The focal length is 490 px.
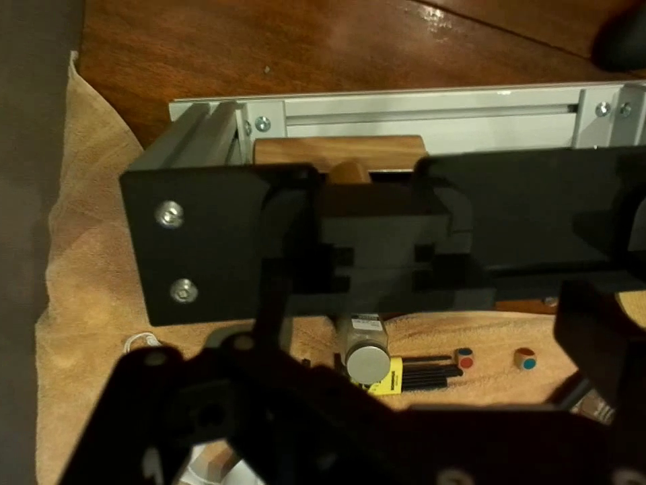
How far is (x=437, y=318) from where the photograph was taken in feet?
1.888

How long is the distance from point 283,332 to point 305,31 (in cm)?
38.4

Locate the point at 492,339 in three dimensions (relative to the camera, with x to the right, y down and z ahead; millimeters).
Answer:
(204, 117, 593)

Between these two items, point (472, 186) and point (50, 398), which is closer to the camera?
point (472, 186)

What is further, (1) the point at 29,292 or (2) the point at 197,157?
(1) the point at 29,292

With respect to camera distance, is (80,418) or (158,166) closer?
(158,166)

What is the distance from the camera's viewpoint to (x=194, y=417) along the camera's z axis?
113mm

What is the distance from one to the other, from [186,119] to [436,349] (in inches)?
15.60

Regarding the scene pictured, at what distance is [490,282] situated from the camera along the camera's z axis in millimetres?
201

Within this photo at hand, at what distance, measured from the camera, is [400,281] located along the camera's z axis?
20.0 cm

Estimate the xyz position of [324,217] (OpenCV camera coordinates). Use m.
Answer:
(0.001, -0.010, 0.192)

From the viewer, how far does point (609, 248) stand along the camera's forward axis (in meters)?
0.256

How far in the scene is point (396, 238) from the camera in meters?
0.192

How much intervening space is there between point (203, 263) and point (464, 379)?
0.469 metres

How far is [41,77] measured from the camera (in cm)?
114.8

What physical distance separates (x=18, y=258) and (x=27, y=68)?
0.498m

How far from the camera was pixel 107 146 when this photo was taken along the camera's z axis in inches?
18.05

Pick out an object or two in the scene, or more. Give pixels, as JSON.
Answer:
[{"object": "wooden roller", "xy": [341, 151]}]
